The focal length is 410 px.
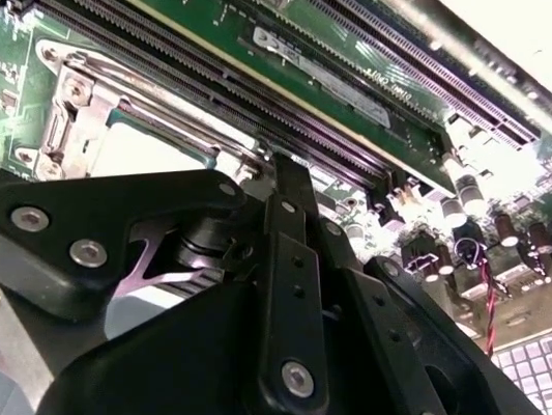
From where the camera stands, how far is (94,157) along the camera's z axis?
0.16 metres

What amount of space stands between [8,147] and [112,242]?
0.412 feet

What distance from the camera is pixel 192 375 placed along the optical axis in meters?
0.07

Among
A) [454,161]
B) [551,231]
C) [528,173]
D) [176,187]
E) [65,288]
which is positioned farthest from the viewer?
[551,231]

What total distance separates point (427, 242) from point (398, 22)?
100mm

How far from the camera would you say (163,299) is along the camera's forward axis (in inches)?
9.59

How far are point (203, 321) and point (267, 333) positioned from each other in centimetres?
1.3

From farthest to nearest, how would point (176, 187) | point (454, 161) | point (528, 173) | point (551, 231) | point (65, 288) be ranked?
point (551, 231) > point (528, 173) > point (454, 161) > point (176, 187) > point (65, 288)

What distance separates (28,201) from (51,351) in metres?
0.03

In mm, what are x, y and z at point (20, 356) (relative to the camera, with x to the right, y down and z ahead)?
(-45, 26, 69)

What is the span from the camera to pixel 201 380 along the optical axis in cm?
6.5

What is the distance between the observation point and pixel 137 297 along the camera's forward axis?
0.769ft

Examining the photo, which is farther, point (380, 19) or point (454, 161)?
point (454, 161)

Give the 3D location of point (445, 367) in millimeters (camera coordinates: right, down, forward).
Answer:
(41, 38, 100)

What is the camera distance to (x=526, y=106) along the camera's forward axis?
5.8cm

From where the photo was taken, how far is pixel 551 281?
17.5 centimetres

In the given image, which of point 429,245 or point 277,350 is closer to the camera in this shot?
point 277,350

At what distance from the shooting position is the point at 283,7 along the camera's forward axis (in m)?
0.12

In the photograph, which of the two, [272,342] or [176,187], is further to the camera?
[176,187]

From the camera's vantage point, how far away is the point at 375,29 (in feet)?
0.37

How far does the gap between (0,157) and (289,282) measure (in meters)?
0.15

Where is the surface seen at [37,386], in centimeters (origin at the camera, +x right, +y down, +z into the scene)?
(-4.0, 3.0, 6.7)
